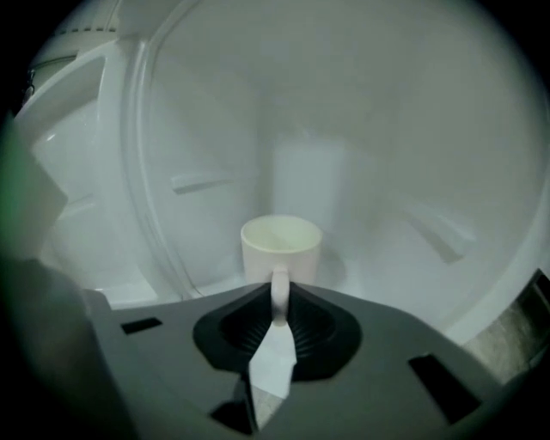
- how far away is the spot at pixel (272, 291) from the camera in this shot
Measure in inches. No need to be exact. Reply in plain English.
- The camera is separated from the spot at pixel (272, 291) by 4 in.
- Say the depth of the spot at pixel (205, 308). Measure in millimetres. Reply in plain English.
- The camera sees the spot at pixel (205, 308) at a depth of 62 mm.
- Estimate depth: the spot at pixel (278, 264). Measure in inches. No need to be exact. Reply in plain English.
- The estimated depth of the spot at pixel (278, 264) from the camera is 4 in.
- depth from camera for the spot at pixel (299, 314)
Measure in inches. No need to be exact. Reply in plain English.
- The depth of the spot at pixel (299, 314) is 3 in.
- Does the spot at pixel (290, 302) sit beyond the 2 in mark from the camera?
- yep
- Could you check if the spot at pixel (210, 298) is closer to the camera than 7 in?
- yep
